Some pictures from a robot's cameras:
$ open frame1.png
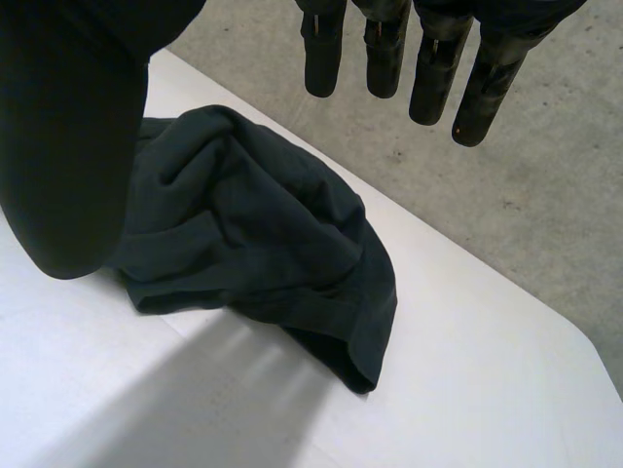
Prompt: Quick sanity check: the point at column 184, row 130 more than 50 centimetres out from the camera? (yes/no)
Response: No

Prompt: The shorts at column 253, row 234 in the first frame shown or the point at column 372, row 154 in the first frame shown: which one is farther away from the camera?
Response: The point at column 372, row 154 in the first frame shown

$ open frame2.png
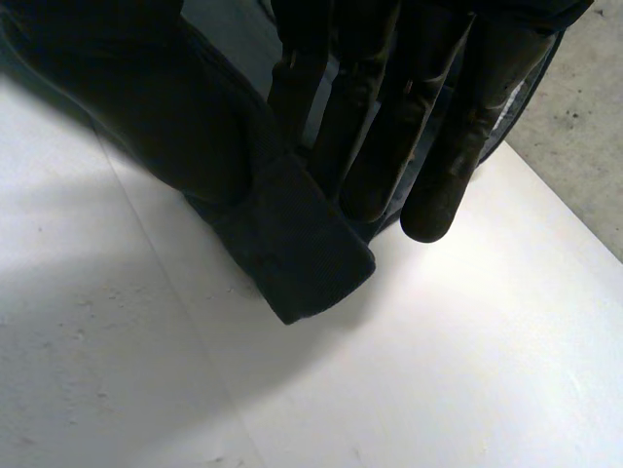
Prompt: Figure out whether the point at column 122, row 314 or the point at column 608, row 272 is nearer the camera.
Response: The point at column 122, row 314

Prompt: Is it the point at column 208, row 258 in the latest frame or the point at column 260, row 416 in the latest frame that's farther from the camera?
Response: The point at column 208, row 258 in the latest frame

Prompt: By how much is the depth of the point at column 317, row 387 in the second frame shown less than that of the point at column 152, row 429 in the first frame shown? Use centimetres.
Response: 7.6 centimetres

